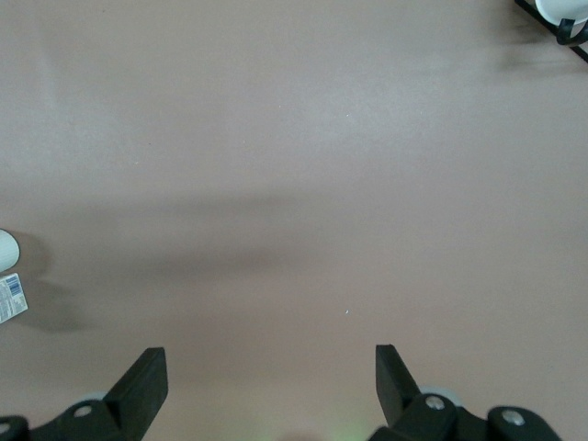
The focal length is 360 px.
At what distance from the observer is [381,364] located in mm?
138

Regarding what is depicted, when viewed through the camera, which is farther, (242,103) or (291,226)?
(291,226)

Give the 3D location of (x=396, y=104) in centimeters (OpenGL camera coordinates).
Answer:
(15.6, 18.3, -55.2)

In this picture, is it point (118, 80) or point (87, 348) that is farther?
point (87, 348)

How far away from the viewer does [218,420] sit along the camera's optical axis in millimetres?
685

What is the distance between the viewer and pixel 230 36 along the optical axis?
21.30 inches

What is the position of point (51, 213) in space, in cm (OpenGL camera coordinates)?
(-42.5, 1.4, -61.2)

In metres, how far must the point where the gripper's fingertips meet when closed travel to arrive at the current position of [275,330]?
0.496

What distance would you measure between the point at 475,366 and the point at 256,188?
1.655 ft

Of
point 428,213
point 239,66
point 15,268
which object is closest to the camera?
point 239,66

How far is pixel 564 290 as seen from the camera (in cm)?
60.3

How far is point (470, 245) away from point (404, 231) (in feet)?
0.374

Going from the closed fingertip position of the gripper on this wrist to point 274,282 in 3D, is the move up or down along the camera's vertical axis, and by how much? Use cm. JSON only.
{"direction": "down", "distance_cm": 4.6}

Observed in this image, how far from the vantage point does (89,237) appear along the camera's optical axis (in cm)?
61.9

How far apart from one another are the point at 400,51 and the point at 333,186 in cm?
22.8

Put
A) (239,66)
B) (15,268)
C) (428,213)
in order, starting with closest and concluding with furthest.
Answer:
(239,66), (428,213), (15,268)

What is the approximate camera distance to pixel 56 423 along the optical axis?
0.327 feet

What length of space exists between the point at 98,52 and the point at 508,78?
2.087 ft

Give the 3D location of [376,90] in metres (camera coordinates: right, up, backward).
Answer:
(0.124, 0.204, -0.549)

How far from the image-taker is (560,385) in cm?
63.9

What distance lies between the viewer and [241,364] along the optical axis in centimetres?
65.7

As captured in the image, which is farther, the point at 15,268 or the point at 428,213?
the point at 15,268

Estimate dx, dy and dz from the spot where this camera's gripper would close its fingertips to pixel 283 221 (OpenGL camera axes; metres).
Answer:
(-0.011, 0.060, -0.434)

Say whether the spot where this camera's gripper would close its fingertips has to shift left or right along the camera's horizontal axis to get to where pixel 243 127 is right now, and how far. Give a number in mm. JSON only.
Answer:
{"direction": "left", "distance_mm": 75}

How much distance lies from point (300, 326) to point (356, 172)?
289mm

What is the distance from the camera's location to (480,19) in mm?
521

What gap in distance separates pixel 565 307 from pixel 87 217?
841 mm
